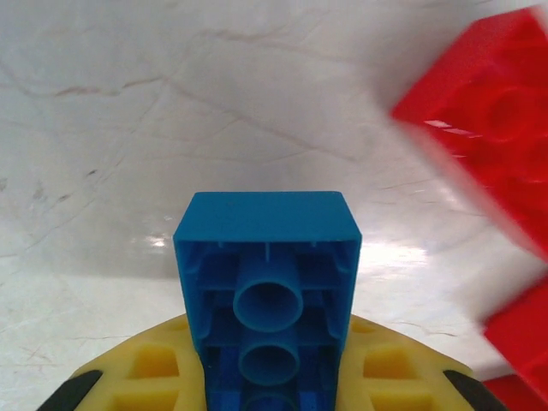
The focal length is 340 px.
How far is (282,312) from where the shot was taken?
2.38 inches

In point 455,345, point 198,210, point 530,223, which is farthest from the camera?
point 455,345

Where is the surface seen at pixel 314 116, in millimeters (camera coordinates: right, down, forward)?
(13, -26, 95)

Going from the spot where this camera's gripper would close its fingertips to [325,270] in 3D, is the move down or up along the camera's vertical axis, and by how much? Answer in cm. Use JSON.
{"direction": "up", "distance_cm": 2.4}

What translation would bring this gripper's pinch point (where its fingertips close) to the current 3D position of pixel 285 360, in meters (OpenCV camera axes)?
(0.002, -0.005, -0.027)

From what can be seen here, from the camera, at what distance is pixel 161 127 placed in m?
0.092

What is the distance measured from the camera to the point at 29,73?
0.085m

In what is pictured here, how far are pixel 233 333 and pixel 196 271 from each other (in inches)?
0.63

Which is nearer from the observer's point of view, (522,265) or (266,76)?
(266,76)

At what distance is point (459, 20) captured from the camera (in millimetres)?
89

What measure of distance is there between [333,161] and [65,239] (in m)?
0.084

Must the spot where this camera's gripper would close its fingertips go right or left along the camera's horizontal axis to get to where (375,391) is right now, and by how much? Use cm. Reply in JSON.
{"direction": "right", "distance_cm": 1.7}

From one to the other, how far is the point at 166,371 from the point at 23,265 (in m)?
0.068

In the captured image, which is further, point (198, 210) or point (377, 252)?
point (377, 252)

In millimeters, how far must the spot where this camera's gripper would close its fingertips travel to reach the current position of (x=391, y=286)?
50

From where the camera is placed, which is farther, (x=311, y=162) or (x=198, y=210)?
(x=311, y=162)

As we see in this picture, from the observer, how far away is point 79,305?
11.0cm

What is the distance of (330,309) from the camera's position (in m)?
0.065

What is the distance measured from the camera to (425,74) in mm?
92

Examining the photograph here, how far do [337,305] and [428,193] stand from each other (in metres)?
0.062

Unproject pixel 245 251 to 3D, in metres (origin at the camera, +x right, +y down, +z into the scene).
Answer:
(-0.004, 0.008, 0.062)

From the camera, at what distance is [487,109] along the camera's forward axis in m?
0.076

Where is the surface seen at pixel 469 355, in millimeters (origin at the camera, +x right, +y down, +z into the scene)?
(81, 60, 134)

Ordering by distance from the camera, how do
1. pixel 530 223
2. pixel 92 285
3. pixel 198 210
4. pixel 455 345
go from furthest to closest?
pixel 455 345
pixel 92 285
pixel 530 223
pixel 198 210

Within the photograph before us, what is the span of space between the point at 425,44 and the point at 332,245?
0.066 m

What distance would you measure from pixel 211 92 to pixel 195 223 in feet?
0.148

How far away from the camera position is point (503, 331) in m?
0.121
